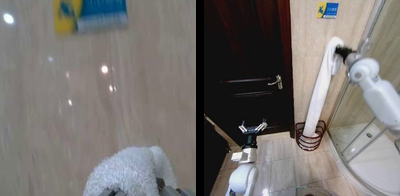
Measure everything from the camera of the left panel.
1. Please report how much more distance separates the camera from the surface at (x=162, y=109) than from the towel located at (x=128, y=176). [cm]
14.2 centimeters
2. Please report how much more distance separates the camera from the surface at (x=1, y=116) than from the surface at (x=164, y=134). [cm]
4.6 centimeters
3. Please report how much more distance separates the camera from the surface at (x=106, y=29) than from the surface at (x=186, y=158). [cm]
4.7 centimeters
